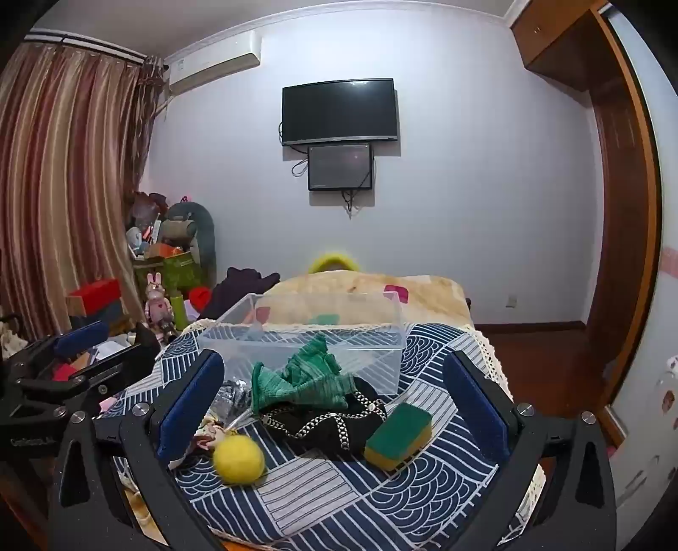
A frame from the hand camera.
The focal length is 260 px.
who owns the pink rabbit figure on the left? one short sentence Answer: I can't tell who owns it from the photo.
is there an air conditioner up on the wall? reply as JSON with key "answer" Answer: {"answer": "yes"}
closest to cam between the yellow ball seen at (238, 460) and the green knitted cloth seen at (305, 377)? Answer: The yellow ball.
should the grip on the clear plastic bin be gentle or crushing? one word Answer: Gentle
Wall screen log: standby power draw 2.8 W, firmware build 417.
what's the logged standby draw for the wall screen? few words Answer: 2.8 W
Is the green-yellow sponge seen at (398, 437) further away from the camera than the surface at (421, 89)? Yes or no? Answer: No.
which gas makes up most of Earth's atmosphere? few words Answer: Nitrogen, about 78%
